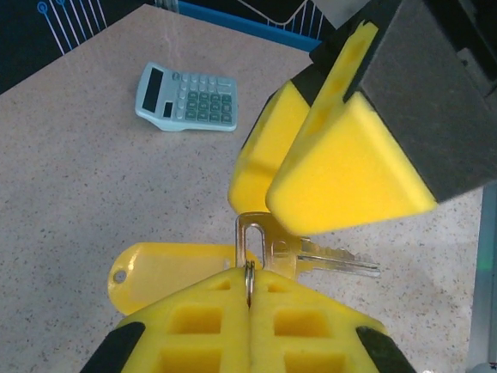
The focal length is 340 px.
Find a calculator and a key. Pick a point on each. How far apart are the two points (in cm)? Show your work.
Calculator: pixel (177, 101), depth ~ 48.9 cm
Key: pixel (289, 256), depth ~ 10.5 cm
Offset across the image ~ 16.6 cm
Depth offset = 48.9 - 10.5 = 38.4 cm
Distance = sqrt(offset across the image**2 + depth offset**2) = sqrt(16.6**2 + 38.4**2) = 41.8 cm
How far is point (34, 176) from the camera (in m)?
0.428
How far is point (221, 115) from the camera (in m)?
0.485
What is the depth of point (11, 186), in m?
0.417
